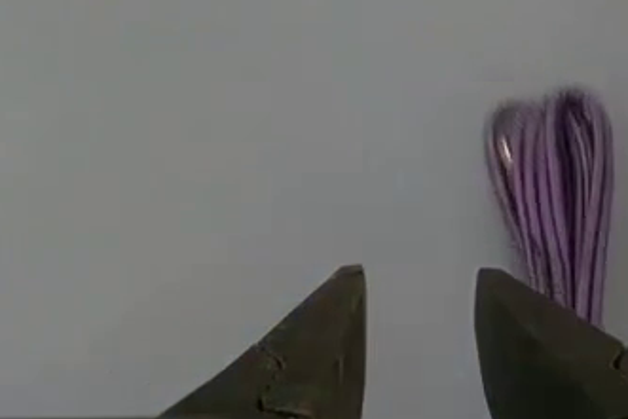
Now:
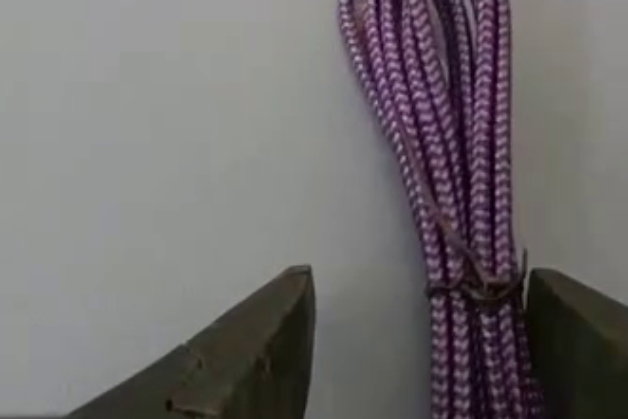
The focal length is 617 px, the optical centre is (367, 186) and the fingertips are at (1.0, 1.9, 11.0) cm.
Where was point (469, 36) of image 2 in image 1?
[583, 177]
